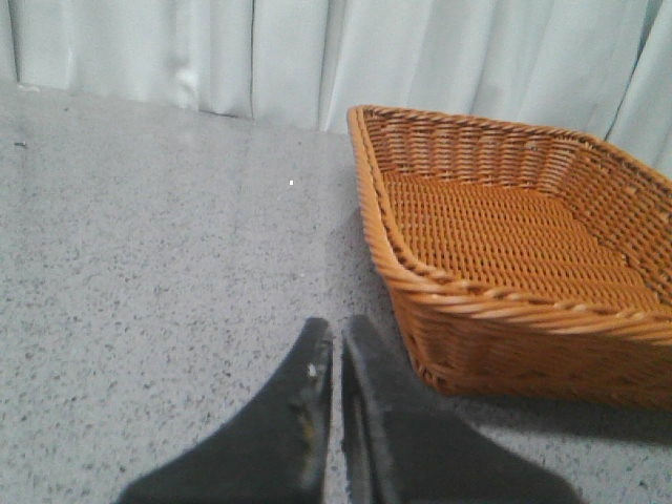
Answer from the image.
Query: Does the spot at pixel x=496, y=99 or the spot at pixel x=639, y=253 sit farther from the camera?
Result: the spot at pixel x=496, y=99
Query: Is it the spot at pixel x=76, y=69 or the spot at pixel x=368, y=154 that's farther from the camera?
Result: the spot at pixel x=76, y=69
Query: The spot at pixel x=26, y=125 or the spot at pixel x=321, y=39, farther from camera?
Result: the spot at pixel x=321, y=39
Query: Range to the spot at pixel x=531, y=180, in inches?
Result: 19.3 inches
